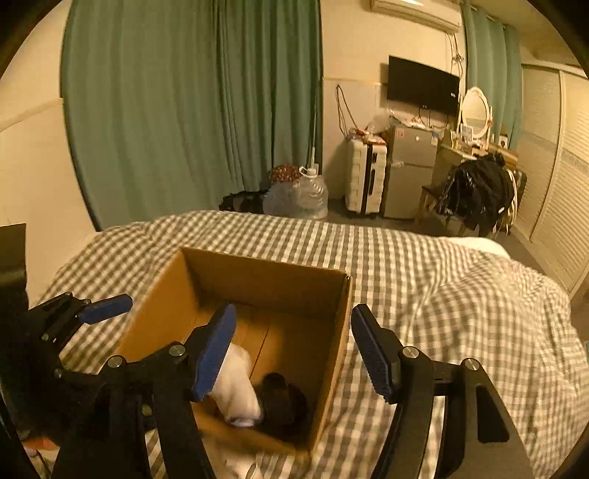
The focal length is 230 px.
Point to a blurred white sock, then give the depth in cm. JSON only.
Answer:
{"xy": [236, 391], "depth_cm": 19.1}

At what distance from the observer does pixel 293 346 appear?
0.28m

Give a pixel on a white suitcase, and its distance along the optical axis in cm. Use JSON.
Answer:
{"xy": [364, 177], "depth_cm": 158.7}

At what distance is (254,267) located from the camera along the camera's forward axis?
260 mm

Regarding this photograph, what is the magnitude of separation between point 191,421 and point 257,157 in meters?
2.24

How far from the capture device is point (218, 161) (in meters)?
1.84

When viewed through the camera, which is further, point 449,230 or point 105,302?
point 449,230

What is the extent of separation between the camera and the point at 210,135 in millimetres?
1618

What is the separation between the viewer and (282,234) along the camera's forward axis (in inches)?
17.20

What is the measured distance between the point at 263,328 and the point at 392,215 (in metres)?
1.74

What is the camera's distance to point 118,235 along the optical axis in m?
0.34

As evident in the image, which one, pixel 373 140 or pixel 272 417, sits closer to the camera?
pixel 272 417

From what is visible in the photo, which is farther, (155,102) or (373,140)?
(373,140)

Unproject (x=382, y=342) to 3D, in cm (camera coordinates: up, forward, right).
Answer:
(-4.0, 8.4, 3.7)

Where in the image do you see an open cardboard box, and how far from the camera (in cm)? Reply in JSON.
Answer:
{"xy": [258, 280], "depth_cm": 27.5}

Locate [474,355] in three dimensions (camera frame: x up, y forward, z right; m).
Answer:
(-0.135, 0.193, 0.225)

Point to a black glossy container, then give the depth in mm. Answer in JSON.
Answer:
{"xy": [284, 402], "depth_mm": 190}

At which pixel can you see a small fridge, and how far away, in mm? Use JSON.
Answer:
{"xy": [409, 170], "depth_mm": 1520}

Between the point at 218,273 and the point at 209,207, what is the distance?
1.61m

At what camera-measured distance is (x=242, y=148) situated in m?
1.97

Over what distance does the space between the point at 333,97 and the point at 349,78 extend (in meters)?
0.23

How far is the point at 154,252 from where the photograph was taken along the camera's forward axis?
1.223 ft

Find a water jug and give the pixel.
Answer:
[306,195]
